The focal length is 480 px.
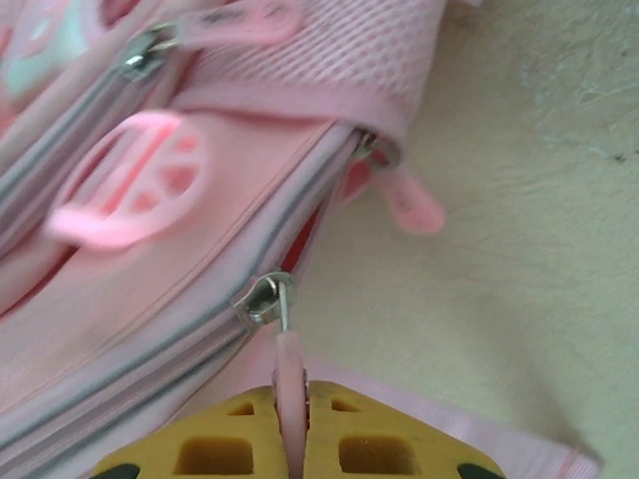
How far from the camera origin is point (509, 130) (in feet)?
0.676

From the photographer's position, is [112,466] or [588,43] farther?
[588,43]

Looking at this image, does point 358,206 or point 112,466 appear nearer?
point 112,466

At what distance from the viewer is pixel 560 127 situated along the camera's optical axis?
0.197m

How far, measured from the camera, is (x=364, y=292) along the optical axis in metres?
0.236

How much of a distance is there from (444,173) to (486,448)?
121 millimetres

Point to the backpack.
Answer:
(129,335)

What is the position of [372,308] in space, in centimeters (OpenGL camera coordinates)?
(2.6, -3.4, -23.4)

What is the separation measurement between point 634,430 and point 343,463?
16.4 centimetres

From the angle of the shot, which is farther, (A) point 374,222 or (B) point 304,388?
(A) point 374,222

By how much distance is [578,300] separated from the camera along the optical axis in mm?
193

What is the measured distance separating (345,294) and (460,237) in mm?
62

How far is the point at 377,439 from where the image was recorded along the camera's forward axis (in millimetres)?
73

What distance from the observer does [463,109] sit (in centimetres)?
21.5

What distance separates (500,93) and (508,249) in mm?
67

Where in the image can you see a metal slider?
(264, 299)

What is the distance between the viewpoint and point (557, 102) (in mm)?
198

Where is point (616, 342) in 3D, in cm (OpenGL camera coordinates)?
(11.4, -3.9, -18.7)

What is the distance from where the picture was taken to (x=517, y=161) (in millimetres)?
205
